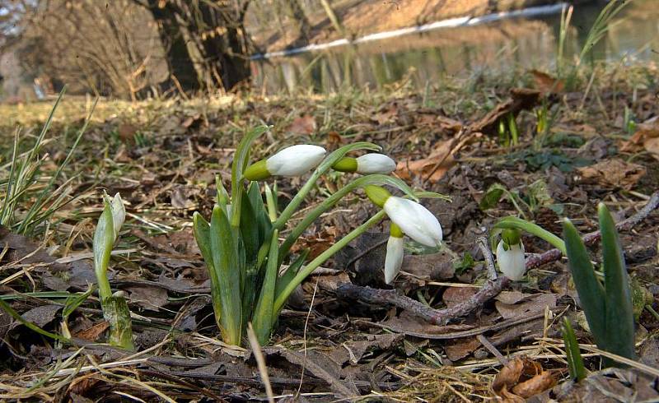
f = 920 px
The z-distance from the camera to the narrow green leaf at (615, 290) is 30.6cm.
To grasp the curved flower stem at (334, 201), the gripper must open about 0.3cm.
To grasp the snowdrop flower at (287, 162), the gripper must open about 1.0cm.
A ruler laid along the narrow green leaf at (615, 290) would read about 5.2cm.
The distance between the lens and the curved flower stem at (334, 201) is 35.7cm.
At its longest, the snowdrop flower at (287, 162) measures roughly 3.2cm.
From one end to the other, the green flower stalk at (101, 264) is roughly 5.9cm.
